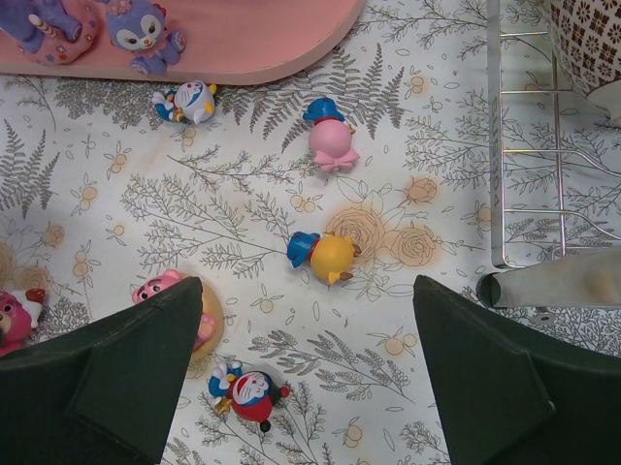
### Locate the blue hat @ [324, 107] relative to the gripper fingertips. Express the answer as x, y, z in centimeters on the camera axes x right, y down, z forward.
1.1, -10.9, 11.4

